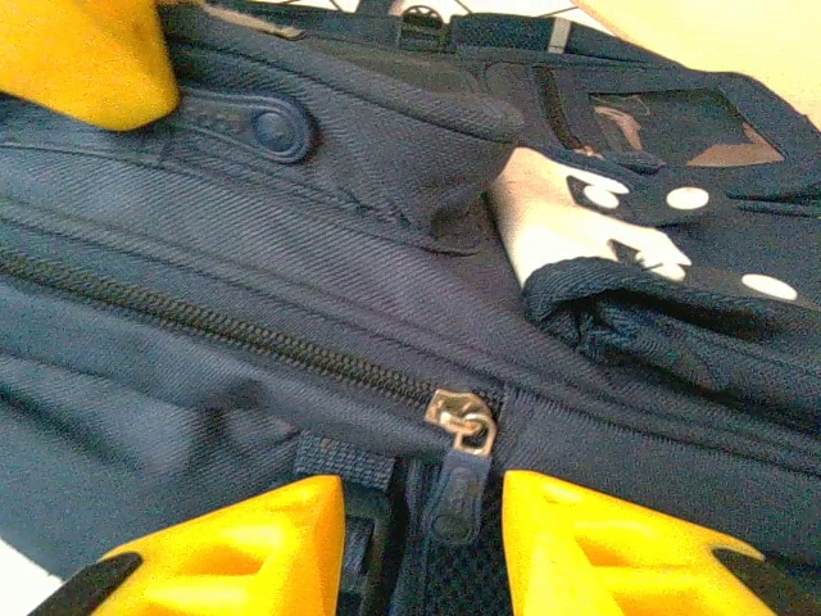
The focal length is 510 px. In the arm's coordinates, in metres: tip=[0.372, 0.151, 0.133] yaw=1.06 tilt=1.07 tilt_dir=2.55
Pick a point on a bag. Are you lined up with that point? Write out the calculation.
Bag: at (261, 288)
Going straight down, the gripper lands at: (409, 521)
Gap right in the picture: about -0.034 m
Gap up in the picture: about 0.037 m
Picture right, in the arm's axes = (cos(yaw), sin(yaw)) = (cos(1.06), sin(1.06)) = (0.489, 0.872)
Picture up, in the arm's axes = (-sin(yaw), cos(yaw)) = (-0.872, 0.489)
Move = gap right * picture right + gap up * picture up = -0.034 * (0.489, 0.872) + 0.037 * (-0.872, 0.489) = (-0.049, -0.012) m
New position = tip + move = (0.372, 0.151) + (-0.049, -0.012) = (0.323, 0.139) m
Length of the move = sqrt((-0.049)^2 + (-0.012)^2) = 0.050 m
Lined up (within 0.02 m)? 0.050 >= 0.02, so no
